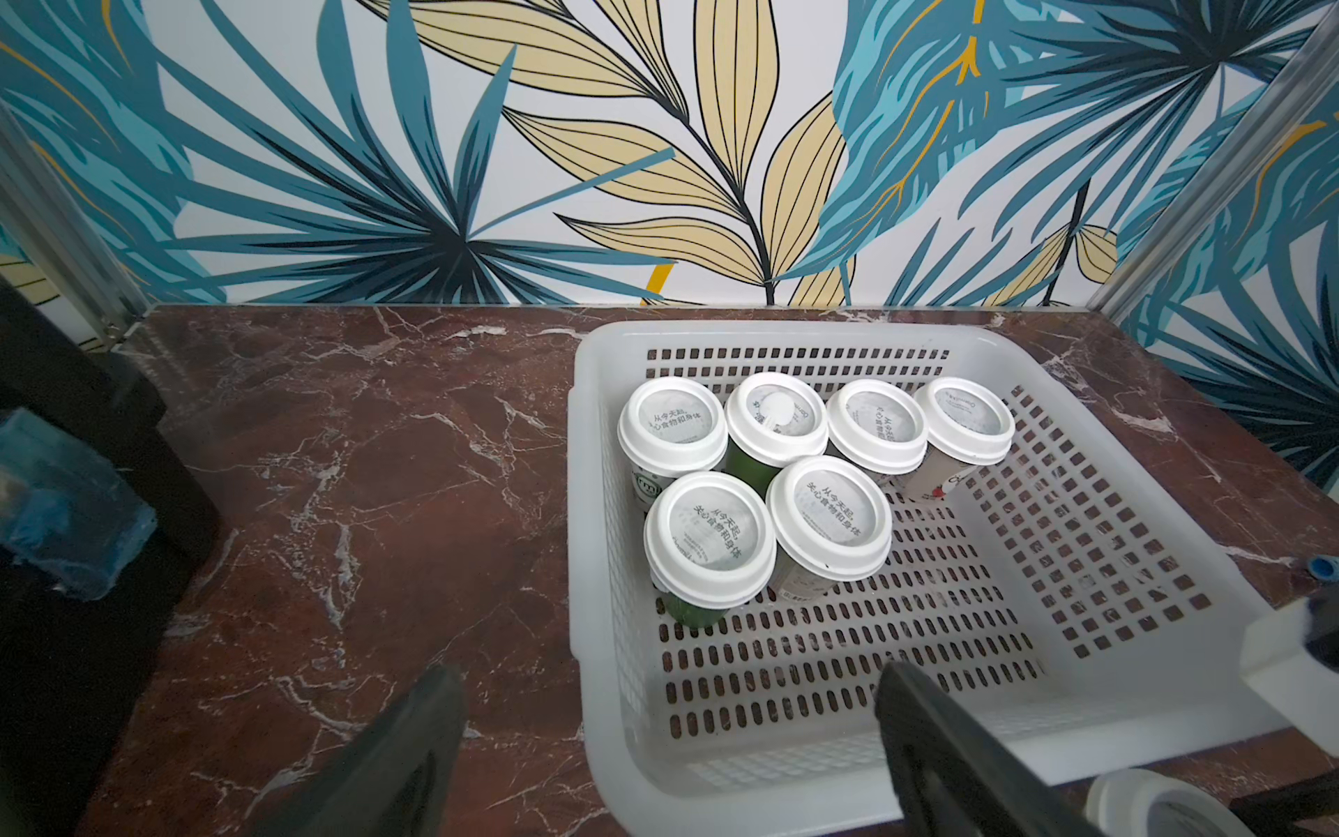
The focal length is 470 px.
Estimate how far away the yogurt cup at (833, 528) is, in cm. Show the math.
True size ≈ 6.6 cm
Edge pixels: (776, 529), (892, 527)
Apparent size = √((892 - 776)² + (529 - 527)²) = 116 px
Depth = focal length · true size / apparent size = 470 · 6.6 / 116 = 26.7 cm
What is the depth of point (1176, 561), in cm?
26.9
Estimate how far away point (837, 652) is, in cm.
29.8
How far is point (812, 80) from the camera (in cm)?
43.9
